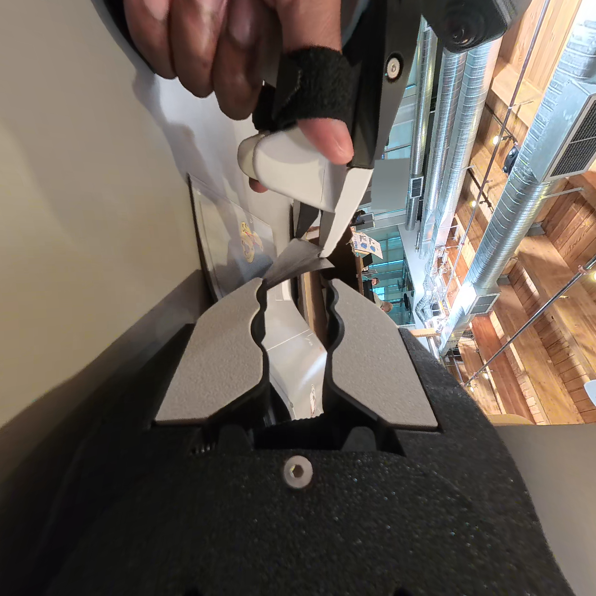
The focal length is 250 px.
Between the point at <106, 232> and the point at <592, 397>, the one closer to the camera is the point at <106, 232>.
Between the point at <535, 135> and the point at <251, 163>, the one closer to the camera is the point at <251, 163>.
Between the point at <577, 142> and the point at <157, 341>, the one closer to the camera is the point at <157, 341>.
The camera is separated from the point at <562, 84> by 1.9 meters.
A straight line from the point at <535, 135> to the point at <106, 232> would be 3.4 meters long.
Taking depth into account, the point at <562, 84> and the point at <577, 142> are 0.4 meters apart.
